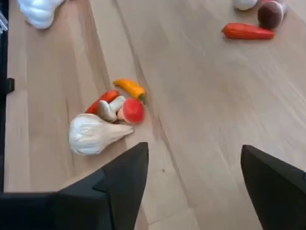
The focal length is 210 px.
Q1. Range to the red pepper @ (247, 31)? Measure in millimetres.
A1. 228 mm

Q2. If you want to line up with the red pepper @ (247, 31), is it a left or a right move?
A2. right

